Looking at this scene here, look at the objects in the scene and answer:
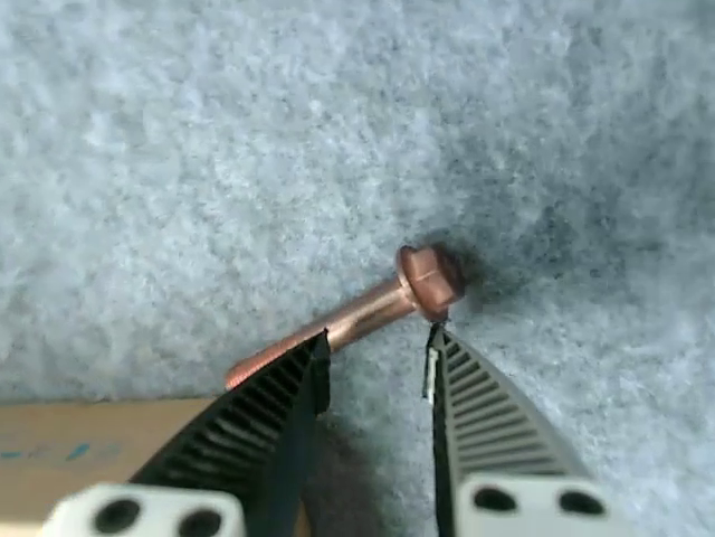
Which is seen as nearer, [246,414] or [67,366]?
[246,414]

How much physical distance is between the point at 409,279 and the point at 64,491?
0.323ft

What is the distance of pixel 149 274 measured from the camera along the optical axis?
149 mm

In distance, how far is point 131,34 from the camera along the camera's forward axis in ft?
0.417

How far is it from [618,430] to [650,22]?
0.098m

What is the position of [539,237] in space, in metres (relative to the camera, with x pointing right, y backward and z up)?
(0.044, -0.122, 0.007)

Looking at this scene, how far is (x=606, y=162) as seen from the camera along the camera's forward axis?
0.113 meters

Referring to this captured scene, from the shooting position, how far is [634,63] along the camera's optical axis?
106 millimetres

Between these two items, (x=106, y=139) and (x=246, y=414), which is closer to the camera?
(x=246, y=414)

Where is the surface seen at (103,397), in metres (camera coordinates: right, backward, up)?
(-0.084, -0.168, -0.043)

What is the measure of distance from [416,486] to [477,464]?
0.072 metres

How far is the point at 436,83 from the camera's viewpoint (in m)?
0.115

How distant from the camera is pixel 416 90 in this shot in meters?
0.117

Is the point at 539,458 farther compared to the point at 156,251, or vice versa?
the point at 156,251

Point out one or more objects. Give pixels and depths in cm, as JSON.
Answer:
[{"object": "bolt", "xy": [374, 305], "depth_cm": 12.7}]

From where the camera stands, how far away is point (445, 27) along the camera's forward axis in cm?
11.2

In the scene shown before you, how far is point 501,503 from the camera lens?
8.0 cm

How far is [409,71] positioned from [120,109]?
77 millimetres
